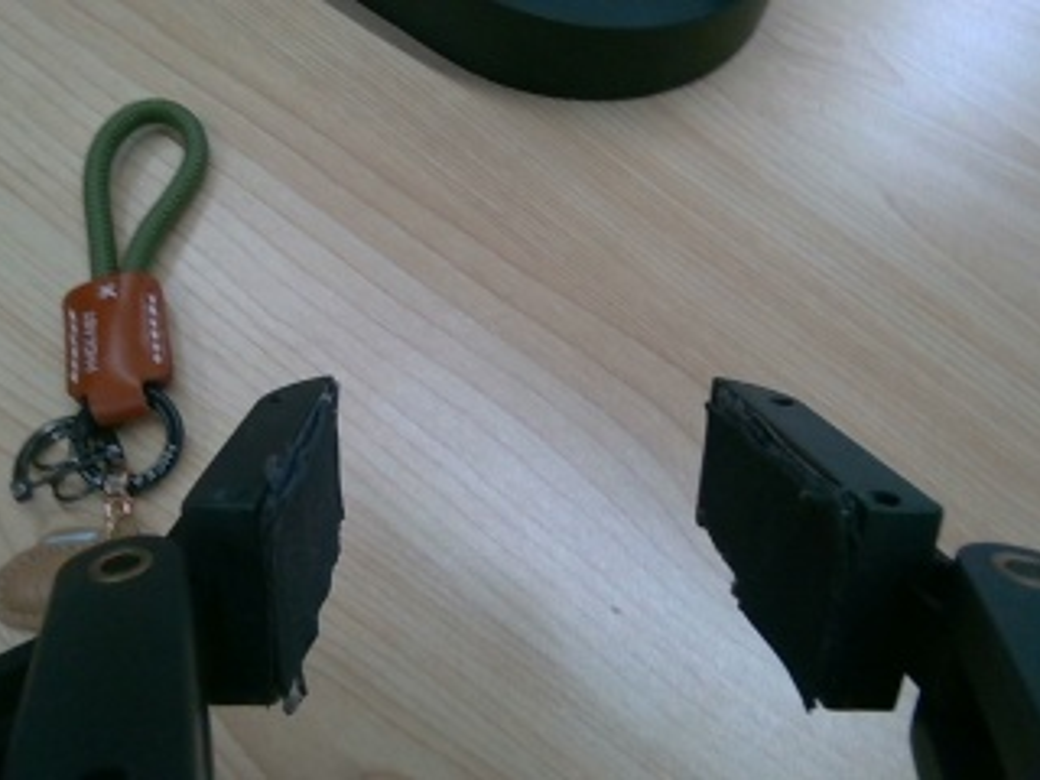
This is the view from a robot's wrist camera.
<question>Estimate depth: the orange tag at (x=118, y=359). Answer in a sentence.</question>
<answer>The z-distance from the camera to the orange tag at (x=118, y=359) is 17.6 cm.</answer>
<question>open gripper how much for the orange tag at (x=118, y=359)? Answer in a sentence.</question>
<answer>The span of the orange tag at (x=118, y=359) from edge to edge is 2.6 cm.</answer>
